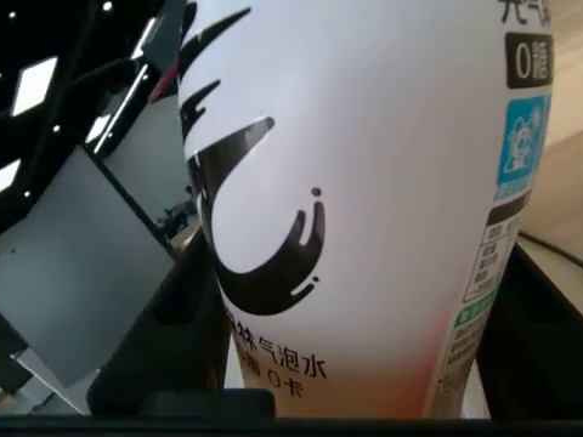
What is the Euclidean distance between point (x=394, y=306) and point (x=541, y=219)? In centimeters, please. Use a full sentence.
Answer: Point (x=394, y=306) and point (x=541, y=219) are 35.6 cm apart.
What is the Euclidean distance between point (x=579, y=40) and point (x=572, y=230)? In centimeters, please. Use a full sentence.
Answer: Point (x=579, y=40) and point (x=572, y=230) are 17.1 cm apart.
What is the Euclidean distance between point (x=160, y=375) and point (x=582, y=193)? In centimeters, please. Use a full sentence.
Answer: Point (x=160, y=375) and point (x=582, y=193) are 38.8 cm apart.
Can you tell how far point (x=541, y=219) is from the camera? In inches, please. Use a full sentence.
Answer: Seen from the camera, point (x=541, y=219) lies at a depth of 13.9 in.
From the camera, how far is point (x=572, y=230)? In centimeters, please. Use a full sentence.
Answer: Looking through the camera, point (x=572, y=230) is about 31.7 cm away.
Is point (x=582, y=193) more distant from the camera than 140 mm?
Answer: Yes.
